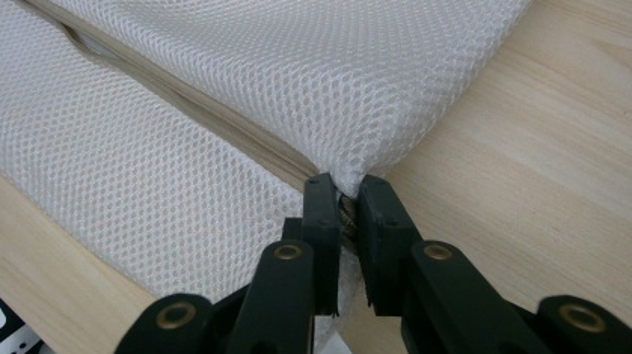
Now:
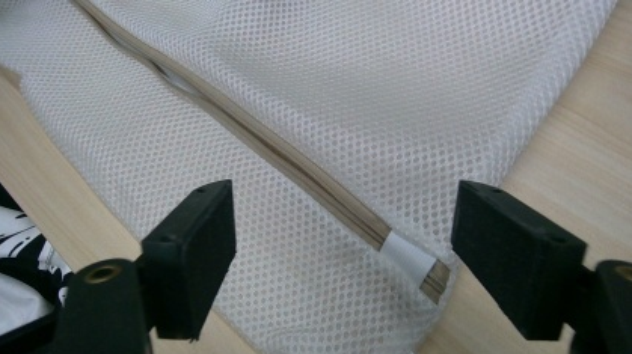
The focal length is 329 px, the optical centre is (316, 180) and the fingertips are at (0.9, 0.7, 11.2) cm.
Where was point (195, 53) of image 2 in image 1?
[103, 9]
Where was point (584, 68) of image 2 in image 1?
[541, 9]
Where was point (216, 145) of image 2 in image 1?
[137, 108]
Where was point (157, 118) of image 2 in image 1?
[71, 85]
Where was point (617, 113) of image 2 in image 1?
[579, 58]
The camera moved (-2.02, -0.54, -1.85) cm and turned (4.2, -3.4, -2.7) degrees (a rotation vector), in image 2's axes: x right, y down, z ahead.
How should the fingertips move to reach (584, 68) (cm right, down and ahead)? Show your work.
In image 1: (541, 9)
Lens distortion: small
Corrected for the turn = (541, 9) rotated by (-4.2, 3.4, 2.7) degrees = (570, 43)
Disparity in y = 43 − 68 = -25 px
Pixels from centre = 43 − 180 = -137 px
Depth = (focal length × move down − pixels from centre × move ahead) ÷ disparity = (329 × (-0.54) − (-137) × (-1.85)) ÷ (-25) = (-177.66 − 253.45) ÷ (-25) = -431.11 ÷ (-25) = 17.2 cm
Right of the camera ≈ 14.2 cm
Down from the camera ≈ -5.9 cm
From the fingertips = (right, down, depth) − fingertips = (14.2, -5.9, 17.2) − (0.9, 0.7, 11.2) = (13.3, -6.6, 6.0) cm
Between the fingers? no
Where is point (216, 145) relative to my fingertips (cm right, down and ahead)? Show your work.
In image 1: (137, 108)
Lens distortion: small
Corrected for the turn = (137, 108) rotated by (-4.2, 3.4, 2.7) degrees = (167, 127)
Disparity in x = 167 − 216 = -49 px
Pixels from centre = 167 − 316 = -149 px
Depth = (focal length × move right − pixels from centre × move ahead) ÷ disparity = (329 × (-2.02) − (-149) × (-1.85)) ÷ (-49) = (-664.58 − 275.65) ÷ (-49) = -940.23 ÷ (-49) = 19.2 cm
Right of the camera = (x − centre x) × depth ÷ focal length = (216 − 316) × 19.2 ÷ 329 = -5.8 cm
Down from the camera = (y − centre y) × depth ÷ focal length = (145 − 180) × 19.2 ÷ 329 = -2.0 cm
From the fingertips = (right, down, depth) − fingertips = (-5.8, -2.0, 19.2) − (0.9, 0.7, 11.2) = (-6.7, -2.7, 8.0) cm
Between the fingers? no
